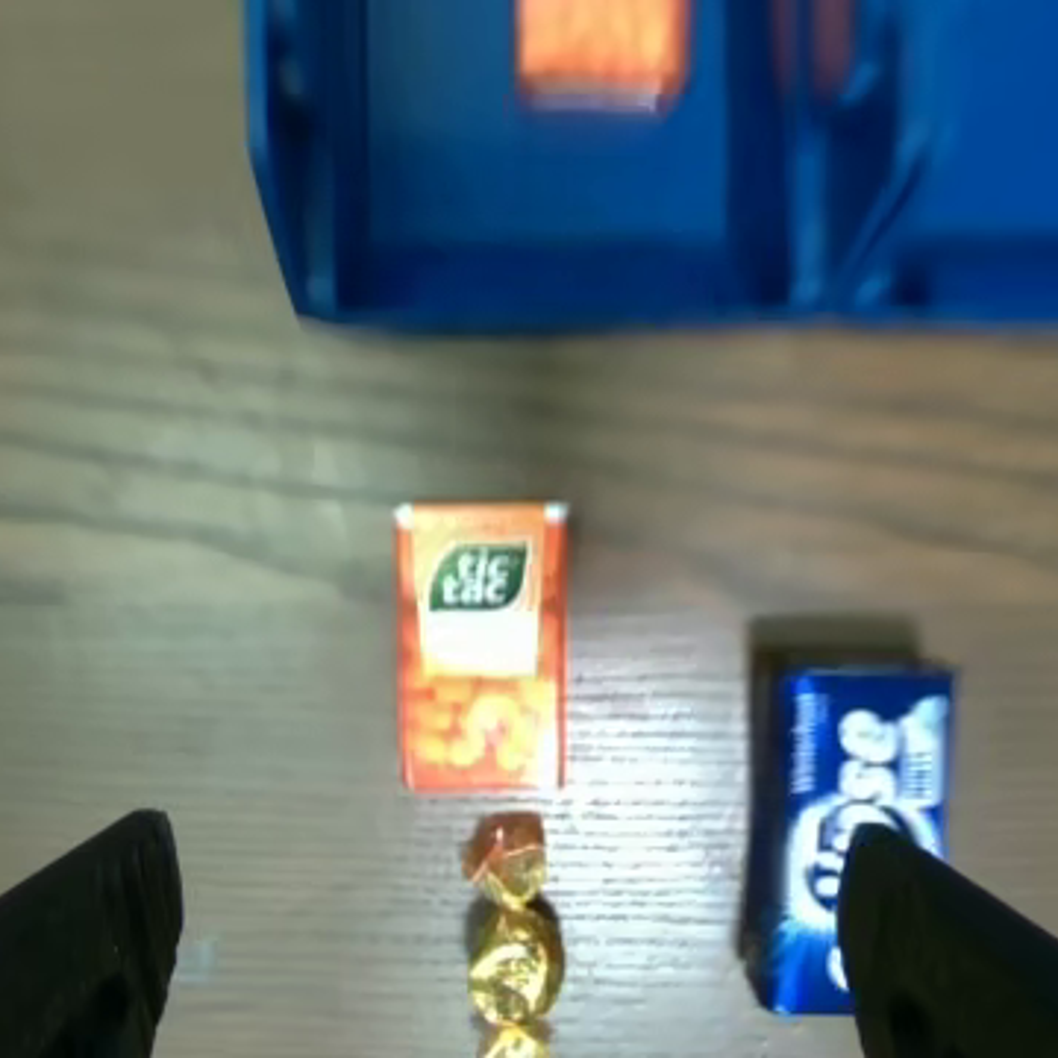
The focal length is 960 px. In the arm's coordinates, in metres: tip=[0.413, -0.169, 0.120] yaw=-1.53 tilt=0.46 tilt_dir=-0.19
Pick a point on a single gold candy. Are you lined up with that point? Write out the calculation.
Single gold candy: at (509, 947)
Spot straight below the gripper: (465, 683)
Error right in the image ≈ 0.011 m
Error up in the image ≈ -0.060 m
Image right, in the arm's axes = (cos(yaw), sin(yaw)) = (cos(-1.53), sin(-1.53)) = (0.041, -0.999)
Image up, in the arm's axes = (-sin(yaw), cos(yaw)) = (0.999, 0.041)
Move = error right × image right + error up × image up = 0.011 × (0.041, -0.999) + (-0.060) × (0.999, 0.041) = (-0.059, -0.013) m
Goal = tip + move = (0.413, -0.169) + (-0.059, -0.013) = (0.354, -0.182) m
Distance to move = √((-0.059)² + (-0.013)²) = 0.060 m
Lined up (within 0.02 m)? 0.060 ≥ 0.02, so no
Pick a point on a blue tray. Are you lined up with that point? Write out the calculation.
Blue tray: at (745, 280)
Spot straight below the gripper: (465, 683)
Error right in the image ≈ 0.057 m
Error up in the image ≈ 0.086 m
Image right, in the arm's axes = (cos(yaw), sin(yaw)) = (cos(-1.53), sin(-1.53)) = (0.041, -0.999)
Image up, in the arm's axes = (-sin(yaw), cos(yaw)) = (0.999, 0.041)
Move = error right × image right + error up × image up = 0.057 × (0.041, -0.999) + 0.086 × (0.999, 0.041) = (0.088, -0.053) m
Goal = tip + move = (0.413, -0.169) + (0.088, -0.053) = (0.501, -0.222) m
Distance to move = √(0.088² + (-0.053)²) = 0.103 m
Lined up (within 0.02 m)? 0.103 ≥ 0.02, so no
